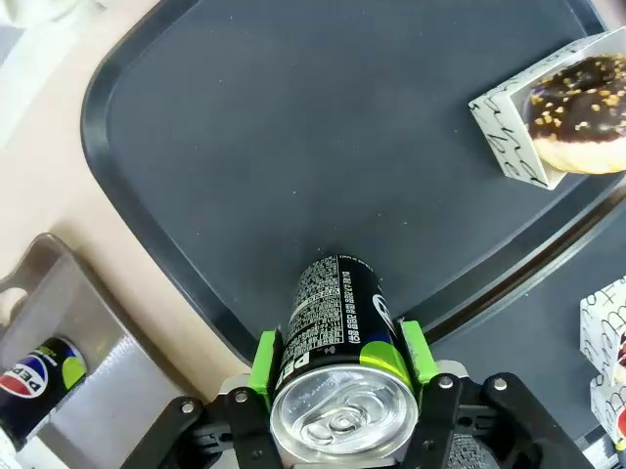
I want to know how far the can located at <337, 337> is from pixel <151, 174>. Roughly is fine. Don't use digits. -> Sixteen centimetres.
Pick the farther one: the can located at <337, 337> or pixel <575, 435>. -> Pixel <575, 435>.
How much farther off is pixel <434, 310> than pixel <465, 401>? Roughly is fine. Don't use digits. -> Thirteen centimetres.
